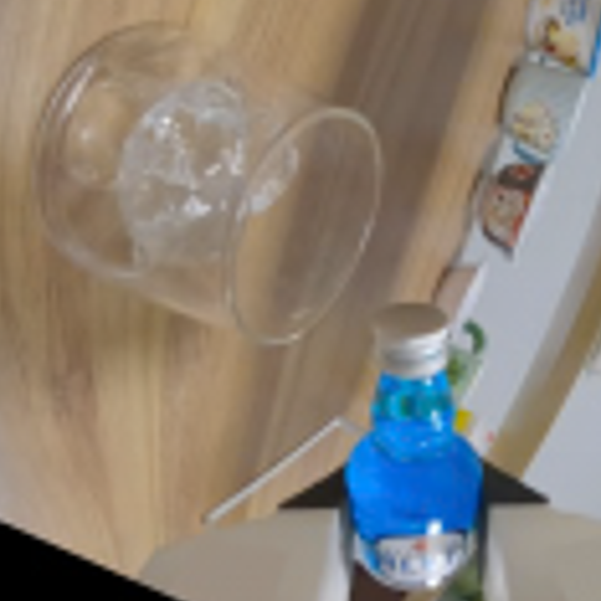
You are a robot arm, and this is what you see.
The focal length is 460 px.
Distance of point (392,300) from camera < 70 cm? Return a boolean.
true
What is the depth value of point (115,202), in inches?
approximately 3.6 in
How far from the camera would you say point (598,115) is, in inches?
approximately 57.4 in
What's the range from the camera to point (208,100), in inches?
approximately 3.5 in
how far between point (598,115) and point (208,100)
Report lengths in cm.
approximately 198.8 cm
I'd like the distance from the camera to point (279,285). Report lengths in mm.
approximately 137 mm
